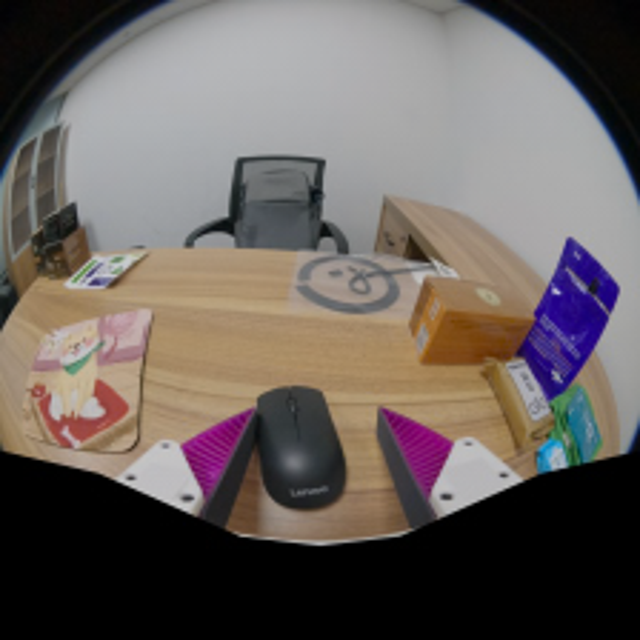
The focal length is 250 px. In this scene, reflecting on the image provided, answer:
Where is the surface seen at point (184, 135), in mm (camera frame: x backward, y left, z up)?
(-1061, 863, 1161)

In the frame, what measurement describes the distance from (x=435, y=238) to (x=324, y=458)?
0.655 m

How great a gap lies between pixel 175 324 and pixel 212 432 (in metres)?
0.202

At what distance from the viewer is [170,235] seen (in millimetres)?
1499

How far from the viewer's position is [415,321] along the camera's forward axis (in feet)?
0.933

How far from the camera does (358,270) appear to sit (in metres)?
0.406

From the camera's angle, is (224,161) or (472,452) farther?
(224,161)

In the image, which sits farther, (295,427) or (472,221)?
(472,221)

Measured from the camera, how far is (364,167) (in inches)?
49.17

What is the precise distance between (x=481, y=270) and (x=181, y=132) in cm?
174.7

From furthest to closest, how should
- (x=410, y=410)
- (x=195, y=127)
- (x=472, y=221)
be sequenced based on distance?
1. (x=195, y=127)
2. (x=472, y=221)
3. (x=410, y=410)

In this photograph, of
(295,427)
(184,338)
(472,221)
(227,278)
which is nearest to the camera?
(295,427)

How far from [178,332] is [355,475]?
24.2 centimetres

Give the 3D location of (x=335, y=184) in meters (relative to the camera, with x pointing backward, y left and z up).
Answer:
(-1.327, -0.090, 0.795)

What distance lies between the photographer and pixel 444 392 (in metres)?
0.231

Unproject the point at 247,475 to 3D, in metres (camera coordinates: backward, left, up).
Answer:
(-0.156, 0.055, -0.118)

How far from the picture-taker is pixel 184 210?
1394 mm

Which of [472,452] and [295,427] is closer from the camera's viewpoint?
[472,452]

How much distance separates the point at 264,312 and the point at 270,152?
133.5 centimetres

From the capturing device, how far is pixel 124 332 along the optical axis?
0.800 ft

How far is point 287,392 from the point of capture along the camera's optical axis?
0.606 ft

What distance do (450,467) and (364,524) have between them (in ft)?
0.341

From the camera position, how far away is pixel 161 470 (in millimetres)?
71
